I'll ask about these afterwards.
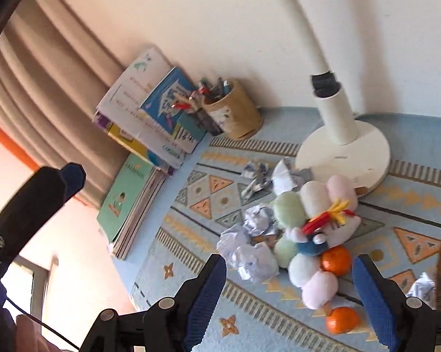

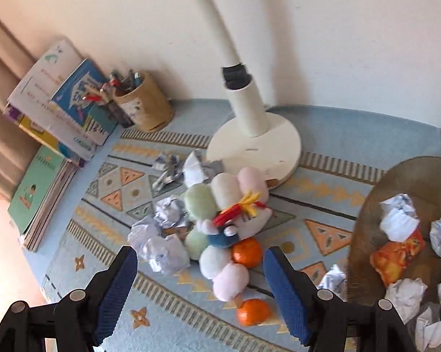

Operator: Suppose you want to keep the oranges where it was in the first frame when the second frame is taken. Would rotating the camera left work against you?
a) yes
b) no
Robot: b)
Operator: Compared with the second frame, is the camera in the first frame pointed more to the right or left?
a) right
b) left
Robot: b)
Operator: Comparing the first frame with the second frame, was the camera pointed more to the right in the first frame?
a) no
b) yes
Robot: a)
